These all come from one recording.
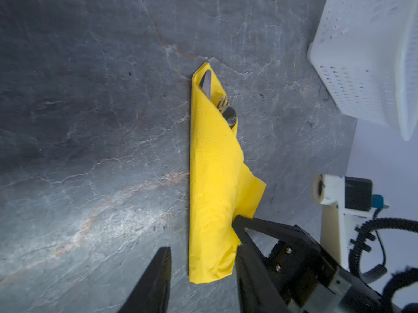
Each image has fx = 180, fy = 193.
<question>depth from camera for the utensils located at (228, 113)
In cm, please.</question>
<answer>17.7cm</answer>
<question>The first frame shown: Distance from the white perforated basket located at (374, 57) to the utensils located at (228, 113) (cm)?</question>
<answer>16.8cm</answer>
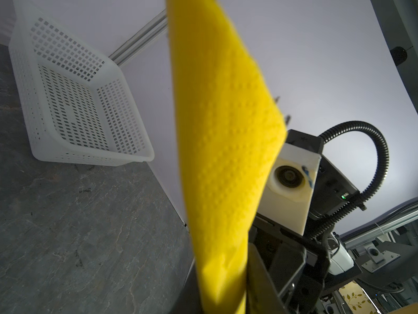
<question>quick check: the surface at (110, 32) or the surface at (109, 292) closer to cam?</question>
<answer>the surface at (109, 292)</answer>
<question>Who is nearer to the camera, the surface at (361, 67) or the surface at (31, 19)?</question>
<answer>the surface at (31, 19)</answer>
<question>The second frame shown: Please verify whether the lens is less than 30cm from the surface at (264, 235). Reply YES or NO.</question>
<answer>YES</answer>
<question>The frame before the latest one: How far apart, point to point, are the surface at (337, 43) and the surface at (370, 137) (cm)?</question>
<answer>38.0cm</answer>
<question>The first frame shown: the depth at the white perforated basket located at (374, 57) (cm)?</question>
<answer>20.0cm</answer>
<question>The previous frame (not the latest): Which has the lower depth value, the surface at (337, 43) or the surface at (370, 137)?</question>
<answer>the surface at (337, 43)</answer>
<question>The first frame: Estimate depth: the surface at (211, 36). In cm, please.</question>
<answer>16.5cm</answer>
